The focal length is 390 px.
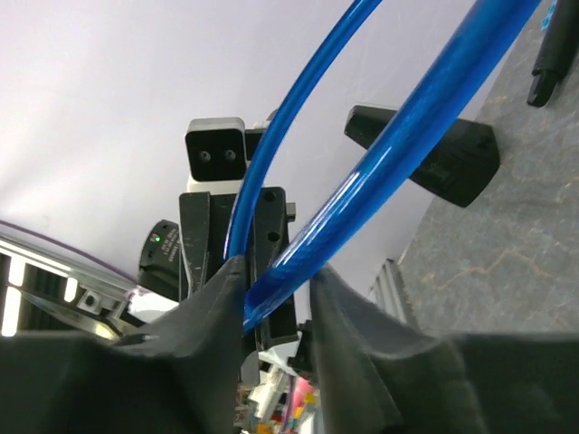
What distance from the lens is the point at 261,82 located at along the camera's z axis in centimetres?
71.6

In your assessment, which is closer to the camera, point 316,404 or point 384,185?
point 384,185

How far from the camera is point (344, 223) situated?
106 mm

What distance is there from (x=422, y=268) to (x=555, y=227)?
0.273 m

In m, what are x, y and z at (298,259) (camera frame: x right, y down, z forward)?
(0.003, 0.013, 0.116)

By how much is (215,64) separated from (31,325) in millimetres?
3598

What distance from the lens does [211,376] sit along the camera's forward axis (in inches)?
2.71

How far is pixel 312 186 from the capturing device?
30.48 inches

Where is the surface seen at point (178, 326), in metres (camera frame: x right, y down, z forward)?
(-0.023, 0.023, 0.080)

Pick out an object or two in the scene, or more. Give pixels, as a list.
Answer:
- cable (406,127)

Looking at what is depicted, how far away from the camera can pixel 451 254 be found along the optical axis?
53.8 cm

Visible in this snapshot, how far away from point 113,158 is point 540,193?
2.430 feet

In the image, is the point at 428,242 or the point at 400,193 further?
the point at 400,193

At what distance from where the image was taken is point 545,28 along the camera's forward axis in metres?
0.483

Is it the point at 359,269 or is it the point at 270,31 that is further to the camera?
the point at 359,269

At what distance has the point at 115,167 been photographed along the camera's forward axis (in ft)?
2.636

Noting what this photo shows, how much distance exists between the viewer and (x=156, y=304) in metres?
0.492

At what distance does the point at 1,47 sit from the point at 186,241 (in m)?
0.791
